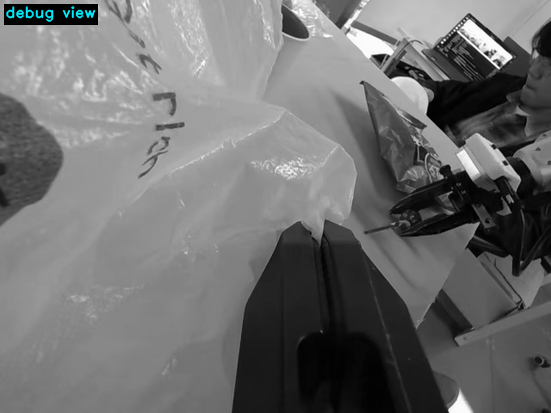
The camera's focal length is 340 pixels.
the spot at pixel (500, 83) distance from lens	41.4 inches.
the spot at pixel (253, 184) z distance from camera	4.5 inches.
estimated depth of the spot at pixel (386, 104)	18.2 inches.
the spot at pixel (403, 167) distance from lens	15.8 inches.
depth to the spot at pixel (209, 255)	4.6 inches.
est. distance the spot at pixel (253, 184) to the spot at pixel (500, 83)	48.4 inches.
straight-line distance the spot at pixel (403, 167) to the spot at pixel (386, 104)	4.3 inches.
